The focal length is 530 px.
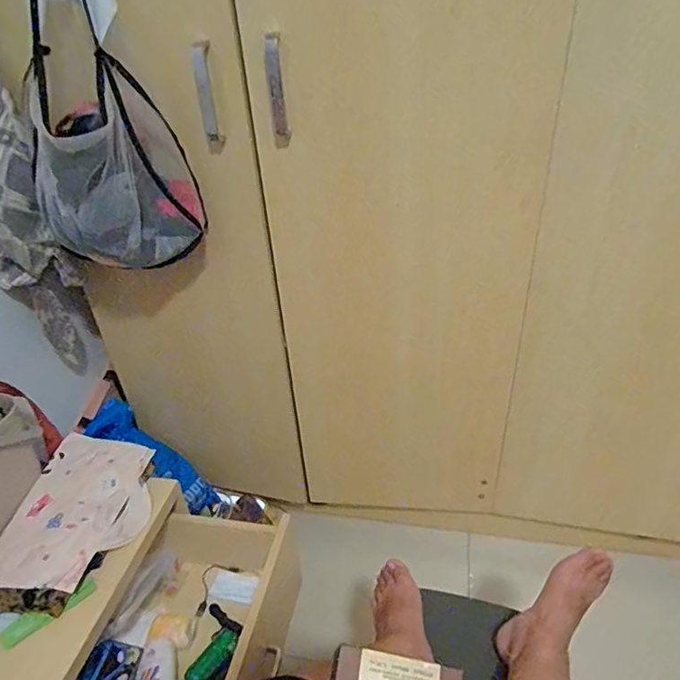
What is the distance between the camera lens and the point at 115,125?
2.471 feet

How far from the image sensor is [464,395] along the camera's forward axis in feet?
3.53

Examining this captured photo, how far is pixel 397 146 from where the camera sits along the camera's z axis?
32.88 inches

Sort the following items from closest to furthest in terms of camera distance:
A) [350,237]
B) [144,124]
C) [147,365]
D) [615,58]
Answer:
[615,58], [144,124], [350,237], [147,365]

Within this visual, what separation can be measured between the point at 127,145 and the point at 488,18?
1.717 feet

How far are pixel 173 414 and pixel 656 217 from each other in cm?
105.1

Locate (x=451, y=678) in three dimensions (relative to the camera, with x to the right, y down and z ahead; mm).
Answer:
(96, 293, 436)

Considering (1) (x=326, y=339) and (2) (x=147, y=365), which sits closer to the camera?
(1) (x=326, y=339)

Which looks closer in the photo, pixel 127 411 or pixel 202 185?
pixel 202 185

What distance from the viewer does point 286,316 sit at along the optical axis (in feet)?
3.36

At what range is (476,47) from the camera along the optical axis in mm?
761

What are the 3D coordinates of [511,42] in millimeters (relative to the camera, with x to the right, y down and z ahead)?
(228, -394, 751)

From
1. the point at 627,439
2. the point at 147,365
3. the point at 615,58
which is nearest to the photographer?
the point at 615,58

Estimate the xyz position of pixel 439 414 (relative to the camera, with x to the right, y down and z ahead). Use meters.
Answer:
(0.209, 0.162, 1.118)

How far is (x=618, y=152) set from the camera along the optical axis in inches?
31.40

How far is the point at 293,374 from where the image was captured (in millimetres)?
1107

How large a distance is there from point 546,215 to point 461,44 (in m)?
0.28

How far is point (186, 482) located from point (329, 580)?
0.44m

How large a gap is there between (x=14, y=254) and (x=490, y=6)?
851mm

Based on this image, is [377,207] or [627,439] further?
[627,439]

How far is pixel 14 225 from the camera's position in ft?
2.97

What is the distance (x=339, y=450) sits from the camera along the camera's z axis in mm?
1219

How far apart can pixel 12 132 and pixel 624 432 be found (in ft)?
3.95
